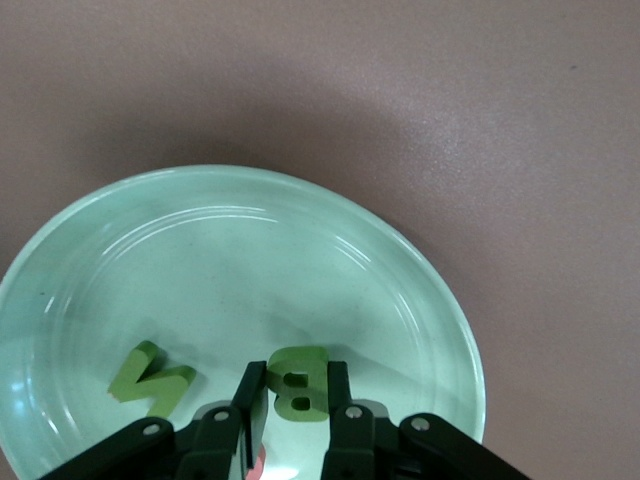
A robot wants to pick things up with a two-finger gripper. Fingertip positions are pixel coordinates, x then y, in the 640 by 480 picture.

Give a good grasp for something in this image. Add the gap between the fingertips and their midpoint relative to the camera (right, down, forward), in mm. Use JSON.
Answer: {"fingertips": [[104, 349], [204, 408]], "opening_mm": 52, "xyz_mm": [-76, 62, 174]}

